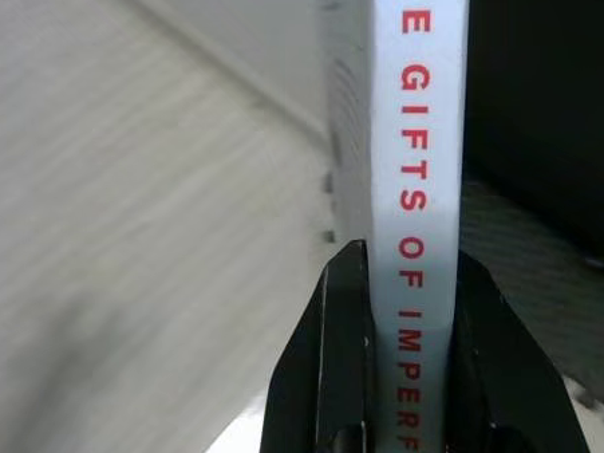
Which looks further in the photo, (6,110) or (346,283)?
(6,110)

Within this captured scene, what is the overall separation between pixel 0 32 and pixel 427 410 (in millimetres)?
1149

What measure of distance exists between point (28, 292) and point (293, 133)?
18.21 inches

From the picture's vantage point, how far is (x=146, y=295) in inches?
32.80

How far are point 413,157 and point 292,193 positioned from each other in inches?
31.32

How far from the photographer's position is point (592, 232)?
0.84 metres

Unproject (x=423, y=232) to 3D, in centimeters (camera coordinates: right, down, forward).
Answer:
(1.7, 0.1, 7.4)

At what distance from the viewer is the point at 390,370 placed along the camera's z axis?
0.08 meters

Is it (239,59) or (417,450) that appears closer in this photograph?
(417,450)

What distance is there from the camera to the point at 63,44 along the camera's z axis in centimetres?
100.2

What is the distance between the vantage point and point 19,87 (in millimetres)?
963

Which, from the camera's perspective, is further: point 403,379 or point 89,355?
point 89,355

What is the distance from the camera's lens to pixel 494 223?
0.87 meters

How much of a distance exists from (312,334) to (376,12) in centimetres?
4.6

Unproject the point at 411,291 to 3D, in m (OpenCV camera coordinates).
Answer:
(0.015, 0.009, 0.076)

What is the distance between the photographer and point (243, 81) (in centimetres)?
95.3

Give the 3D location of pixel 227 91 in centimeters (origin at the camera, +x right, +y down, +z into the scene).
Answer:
(-12.8, -23.2, 95.0)

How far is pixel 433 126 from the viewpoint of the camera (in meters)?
0.07

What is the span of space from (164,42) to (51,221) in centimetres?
37.3

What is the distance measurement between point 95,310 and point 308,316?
0.81 m

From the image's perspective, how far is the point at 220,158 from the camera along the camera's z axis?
90.3cm
